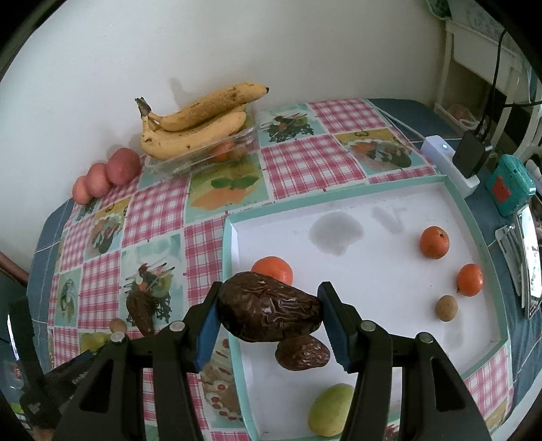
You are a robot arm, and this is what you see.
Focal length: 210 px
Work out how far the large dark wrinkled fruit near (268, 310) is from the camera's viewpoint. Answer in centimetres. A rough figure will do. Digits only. 9
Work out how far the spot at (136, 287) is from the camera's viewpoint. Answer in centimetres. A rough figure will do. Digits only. 23
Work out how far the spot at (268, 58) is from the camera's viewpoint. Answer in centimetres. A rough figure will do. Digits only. 29
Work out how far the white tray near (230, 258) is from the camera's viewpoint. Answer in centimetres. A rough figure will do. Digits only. 20
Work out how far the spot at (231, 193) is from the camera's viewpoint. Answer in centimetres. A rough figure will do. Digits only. 27
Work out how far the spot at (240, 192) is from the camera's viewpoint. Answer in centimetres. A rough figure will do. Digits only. 27
